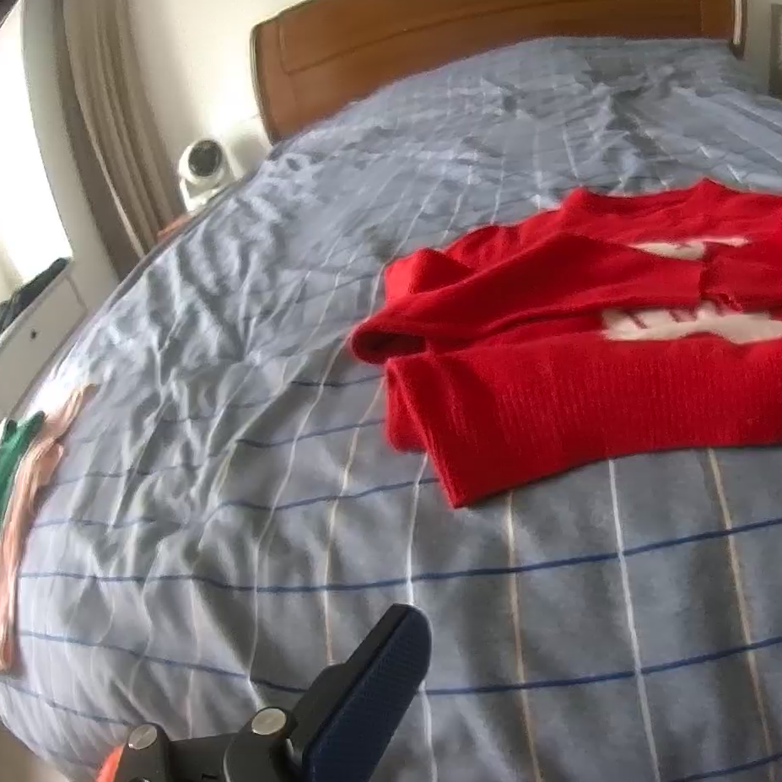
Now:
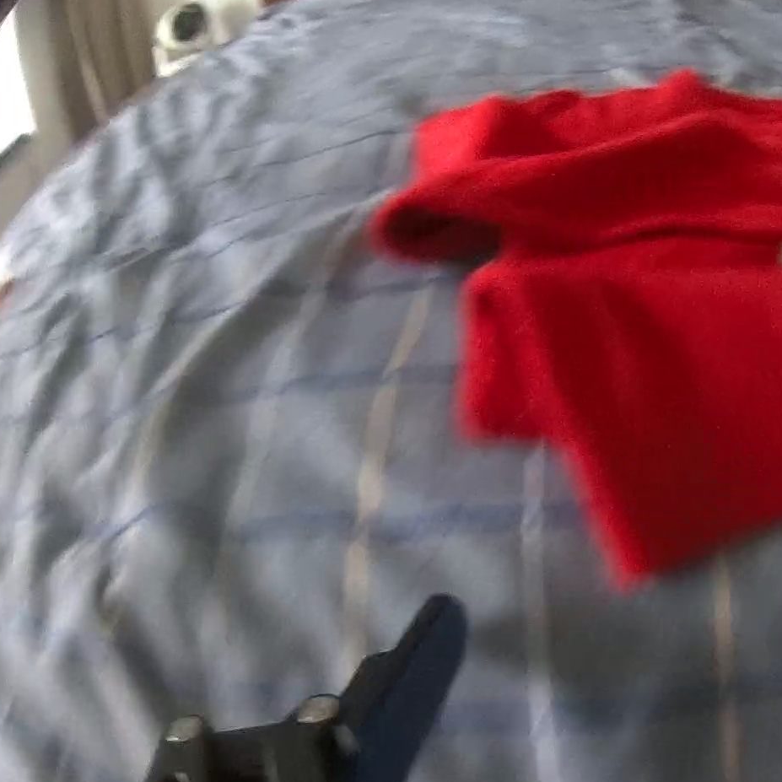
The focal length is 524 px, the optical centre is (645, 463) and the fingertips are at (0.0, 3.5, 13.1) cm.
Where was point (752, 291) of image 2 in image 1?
[531, 350]
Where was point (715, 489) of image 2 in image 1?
[506, 459]
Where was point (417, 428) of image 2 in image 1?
[370, 449]
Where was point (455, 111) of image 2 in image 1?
[404, 258]
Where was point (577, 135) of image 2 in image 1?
[486, 262]
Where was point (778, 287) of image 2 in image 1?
[549, 346]
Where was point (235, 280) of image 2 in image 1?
[274, 382]
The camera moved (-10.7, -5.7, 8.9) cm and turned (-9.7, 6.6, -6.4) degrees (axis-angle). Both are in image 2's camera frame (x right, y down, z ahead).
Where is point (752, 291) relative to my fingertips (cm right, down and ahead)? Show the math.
Same point in image 1: (531, 350)
Lens distortion: small
Corrected for the turn = (531, 350) rotated by (9.7, -6.6, 6.4) degrees = (477, 230)
Shift in x = 477 − 752 = -275 px
Pixels from centre = 477 − 645 = -168 px
Depth = (focal length × move right − pixels from centre × move ahead) / shift = (524 × (-10.7) − (-168) × 8.9) / (-275) = (-5606.8 − (-1495.2)) / (-275) = -4111.6 / (-275) = 15.0 cm
Right of the camera ≈ 3.2 cm
Down from the camera ≈ -5.2 cm
From the fingertips = (right, down, depth) − fingertips = (3.2, -5.2, 15.0) − (0.0, 3.5, 13.1) = (3.2, -8.7, 1.9) cm
Between the fingers? no
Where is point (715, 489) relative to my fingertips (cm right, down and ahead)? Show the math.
Same point in image 1: (506, 459)
Lens distortion: small
Corrected for the turn = (506, 459) rotated by (9.7, -6.6, 6.4) degrees = (442, 347)
Shift in x = 442 − 715 = -273 px
Pixels from centre = 442 − 645 = -203 px
Depth = (focal length × move right − pixels from centre × move ahead) / shift = (524 × (-10.7) − (-203) × 8.9) / (-273) = (-5606.8 − (-1806.7)) / (-273) = -3800.1 / (-273) = 13.9 cm
Right of the camera = (x − centre x) × depth / focal length = (715 − 645) × 13.9 / 524 = 1.9 cm
Down from the camera = (y − centre y) × depth / focal length = (489 − 463) × 13.9 / 524 = 0.7 cm
From the fingertips = (right, down, depth) − fingertips = (1.9, 0.7, 13.9) − (0.0, 3.5, 13.1) = (1.9, -2.8, 0.8) cm
Between the fingers? no
